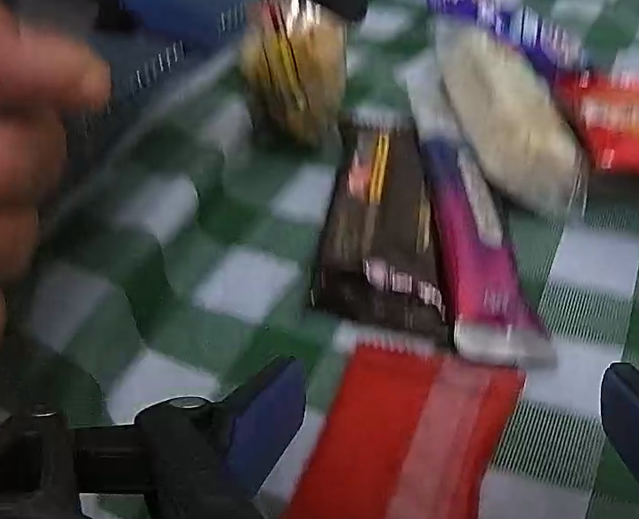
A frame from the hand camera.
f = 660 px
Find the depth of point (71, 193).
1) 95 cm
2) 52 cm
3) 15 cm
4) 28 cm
4)
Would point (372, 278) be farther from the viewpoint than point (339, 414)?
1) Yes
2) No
1)
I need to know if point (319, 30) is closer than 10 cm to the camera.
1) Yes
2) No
2)
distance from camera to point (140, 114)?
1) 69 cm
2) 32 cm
2)
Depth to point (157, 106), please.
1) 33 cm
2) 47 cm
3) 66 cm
1)
